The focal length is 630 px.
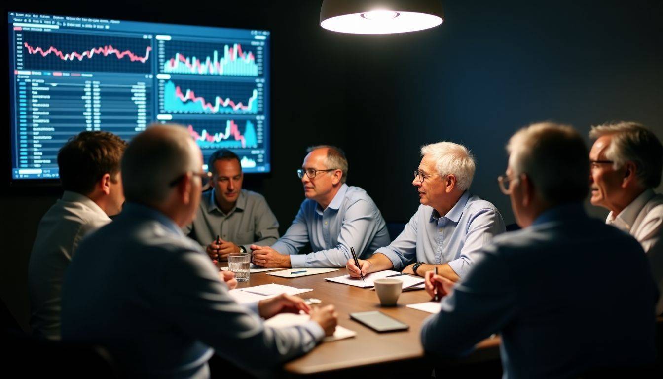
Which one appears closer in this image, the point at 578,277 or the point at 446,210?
the point at 578,277

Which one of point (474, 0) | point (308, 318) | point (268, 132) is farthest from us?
point (268, 132)

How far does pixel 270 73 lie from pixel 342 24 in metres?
1.87

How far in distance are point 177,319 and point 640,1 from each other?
2594 millimetres

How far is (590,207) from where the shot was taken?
10.5 ft

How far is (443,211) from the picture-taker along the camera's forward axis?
3174mm

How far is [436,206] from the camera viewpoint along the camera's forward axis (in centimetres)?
316

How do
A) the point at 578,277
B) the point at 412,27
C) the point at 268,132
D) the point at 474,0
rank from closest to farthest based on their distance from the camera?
the point at 578,277
the point at 412,27
the point at 474,0
the point at 268,132

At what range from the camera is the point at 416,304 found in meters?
2.25

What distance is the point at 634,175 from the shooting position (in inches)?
90.2

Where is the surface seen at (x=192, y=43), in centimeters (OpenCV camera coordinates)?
(-99, -104, 448)

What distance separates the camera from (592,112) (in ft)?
10.5

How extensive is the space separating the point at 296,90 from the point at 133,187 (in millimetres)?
3479

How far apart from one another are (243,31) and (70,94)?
1.28 meters

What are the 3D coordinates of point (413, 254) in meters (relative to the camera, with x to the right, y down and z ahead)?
(0.43, 0.34, 3.33)

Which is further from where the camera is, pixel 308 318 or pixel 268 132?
pixel 268 132

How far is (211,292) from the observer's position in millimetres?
1539

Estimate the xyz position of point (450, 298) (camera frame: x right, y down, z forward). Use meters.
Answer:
(0.31, 0.28, 1.62)

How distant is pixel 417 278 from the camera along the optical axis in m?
2.73

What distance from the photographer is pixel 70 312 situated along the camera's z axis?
159cm

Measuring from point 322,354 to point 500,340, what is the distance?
0.48 metres

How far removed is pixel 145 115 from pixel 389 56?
185 cm

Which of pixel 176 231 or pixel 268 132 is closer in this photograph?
pixel 176 231
